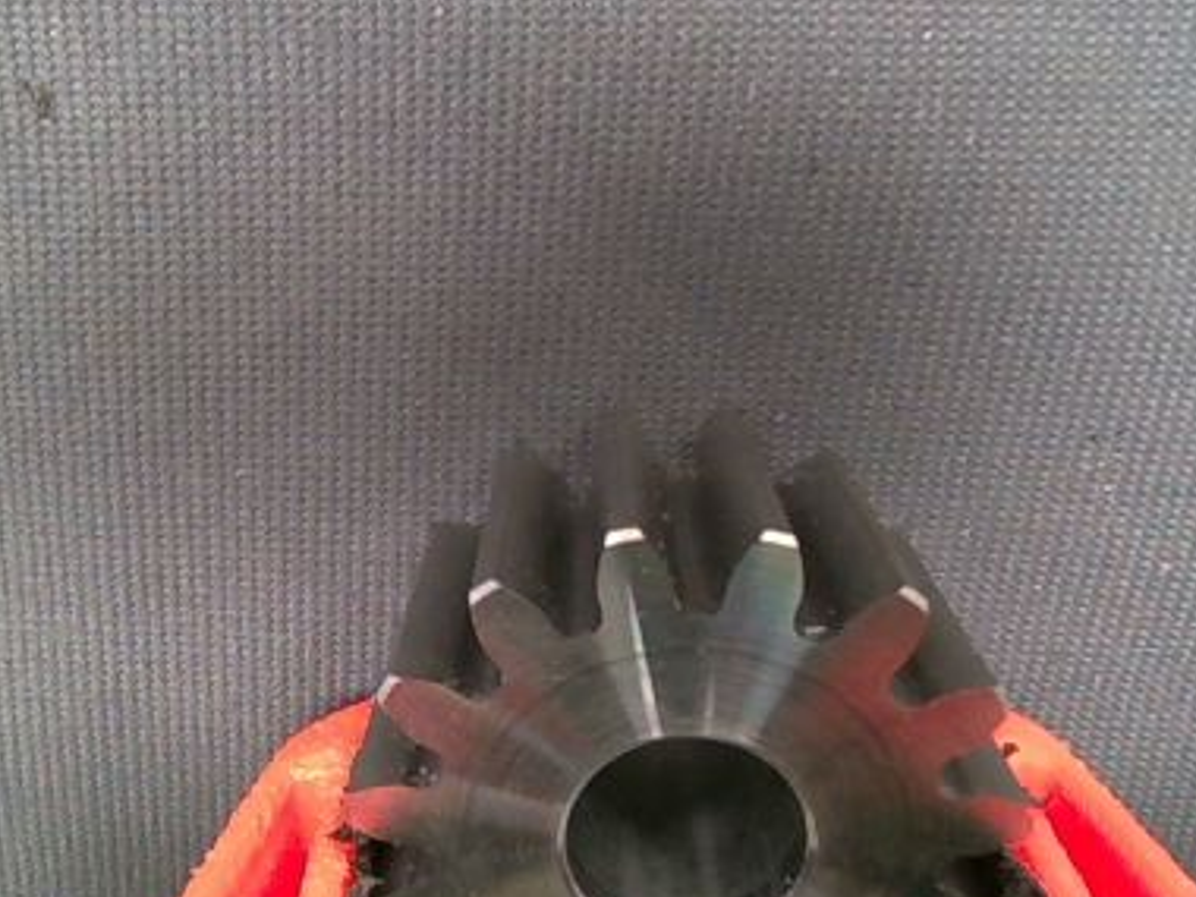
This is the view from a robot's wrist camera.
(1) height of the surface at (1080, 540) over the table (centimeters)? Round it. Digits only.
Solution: 0
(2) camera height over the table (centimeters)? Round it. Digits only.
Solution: 9
